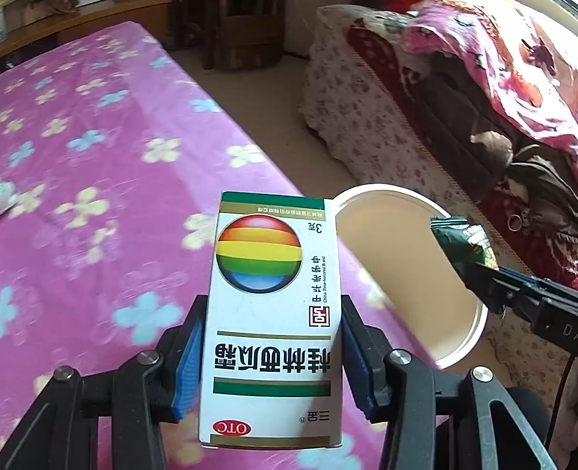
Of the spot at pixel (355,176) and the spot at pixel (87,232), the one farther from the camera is the spot at pixel (355,176).
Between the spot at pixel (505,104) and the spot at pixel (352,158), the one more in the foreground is the spot at pixel (505,104).
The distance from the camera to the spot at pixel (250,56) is 48.3 inches.
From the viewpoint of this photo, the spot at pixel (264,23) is 44.2 inches away.
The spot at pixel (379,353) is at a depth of 3.2 inches.
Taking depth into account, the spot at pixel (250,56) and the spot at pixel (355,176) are 33.3 inches apart.
